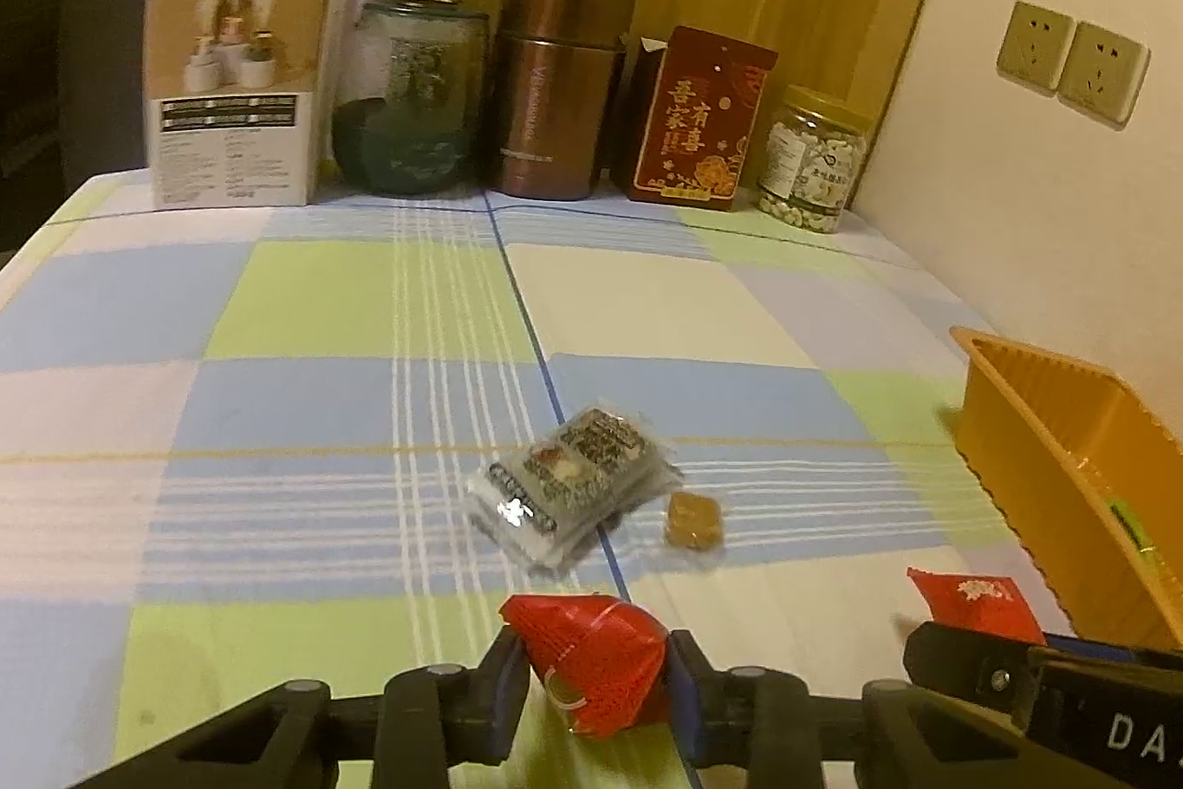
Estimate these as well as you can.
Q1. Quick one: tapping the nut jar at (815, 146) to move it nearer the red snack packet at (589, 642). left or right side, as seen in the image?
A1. right

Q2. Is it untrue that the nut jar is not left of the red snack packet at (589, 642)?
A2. no

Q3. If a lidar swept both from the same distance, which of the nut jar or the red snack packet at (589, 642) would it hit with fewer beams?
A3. the red snack packet

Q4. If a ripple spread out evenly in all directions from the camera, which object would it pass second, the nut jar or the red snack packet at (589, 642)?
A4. the nut jar

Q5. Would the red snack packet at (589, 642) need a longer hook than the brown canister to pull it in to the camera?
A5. no

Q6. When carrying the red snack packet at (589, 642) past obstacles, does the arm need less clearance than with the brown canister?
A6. yes

